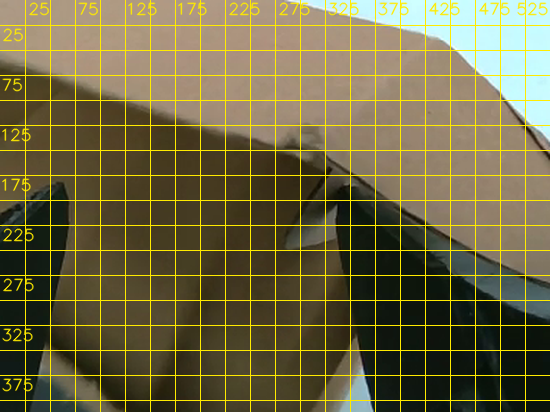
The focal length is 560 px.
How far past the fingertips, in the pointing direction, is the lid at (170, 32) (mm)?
approximately 39 mm
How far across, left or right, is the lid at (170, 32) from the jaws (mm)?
8 mm to the left
